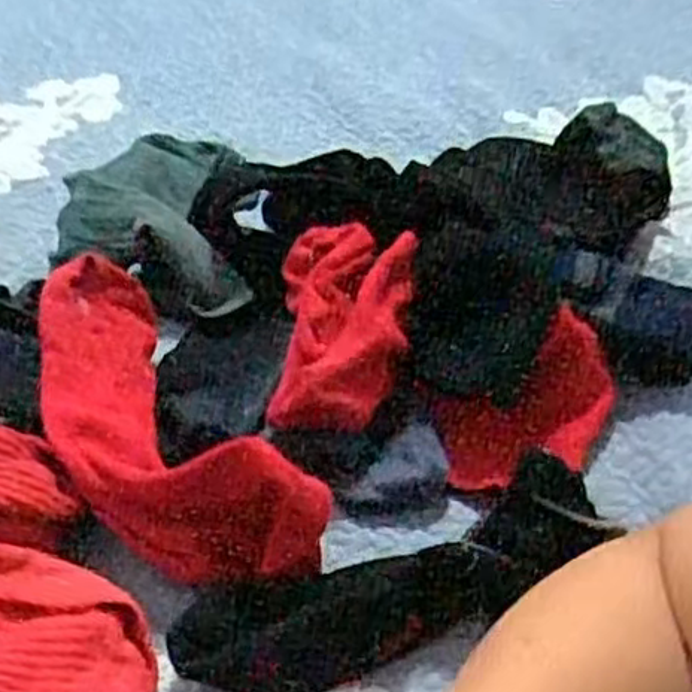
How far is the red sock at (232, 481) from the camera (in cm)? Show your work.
Endpoints: (46, 280), (316, 570)
Actual size: about 17.1 cm
Apparent size = sqrt((316 - 46)^2 + (570 - 280)^2) = 396 px
Focal length: about 1020 px
Distance from the camera = focal length * actual size / apparent size = 1020 * 17.1 / 396 = 44.0 cm
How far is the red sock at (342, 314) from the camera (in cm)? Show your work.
Endpoints: (358, 222), (334, 431)
Actual size: about 9.9 cm
Apparent size = sqrt((358 - 334)^2 + (431 - 222)^2) = 210 px
Distance from the camera = focal length * actual size / apparent size = 1020 * 9.9 / 210 = 48.1 cm
